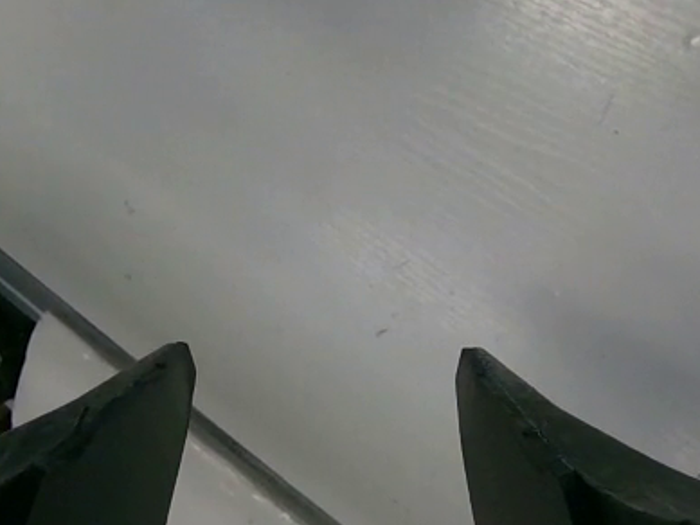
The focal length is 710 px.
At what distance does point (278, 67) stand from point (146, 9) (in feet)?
0.282

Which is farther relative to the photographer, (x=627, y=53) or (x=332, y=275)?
(x=332, y=275)

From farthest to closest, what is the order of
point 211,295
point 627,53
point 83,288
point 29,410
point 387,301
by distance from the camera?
point 29,410
point 83,288
point 211,295
point 387,301
point 627,53

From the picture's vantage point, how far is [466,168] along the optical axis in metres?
0.299

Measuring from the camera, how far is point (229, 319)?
1.240ft

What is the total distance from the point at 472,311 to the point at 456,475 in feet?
0.267

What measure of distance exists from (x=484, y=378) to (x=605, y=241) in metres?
0.176

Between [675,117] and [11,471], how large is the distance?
249 millimetres

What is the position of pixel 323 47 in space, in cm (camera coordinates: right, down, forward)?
(-1.2, -9.7, 32.0)

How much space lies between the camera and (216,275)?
1.235ft

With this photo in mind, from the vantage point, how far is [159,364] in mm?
131

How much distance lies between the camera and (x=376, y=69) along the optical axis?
309 mm

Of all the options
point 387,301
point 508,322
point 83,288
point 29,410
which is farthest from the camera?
point 29,410

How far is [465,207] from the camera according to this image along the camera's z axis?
0.303 metres

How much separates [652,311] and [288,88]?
0.187 m

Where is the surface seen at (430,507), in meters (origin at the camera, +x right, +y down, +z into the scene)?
(0.039, 0.120, 0.342)

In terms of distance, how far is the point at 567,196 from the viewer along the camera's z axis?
281 mm

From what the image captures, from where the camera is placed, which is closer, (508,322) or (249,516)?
(508,322)

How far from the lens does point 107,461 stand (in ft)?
0.328

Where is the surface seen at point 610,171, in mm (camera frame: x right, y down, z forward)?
(100, -35, 272)

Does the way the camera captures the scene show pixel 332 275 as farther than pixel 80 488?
Yes

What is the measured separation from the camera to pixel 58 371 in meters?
0.442

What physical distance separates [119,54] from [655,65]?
26.6 centimetres
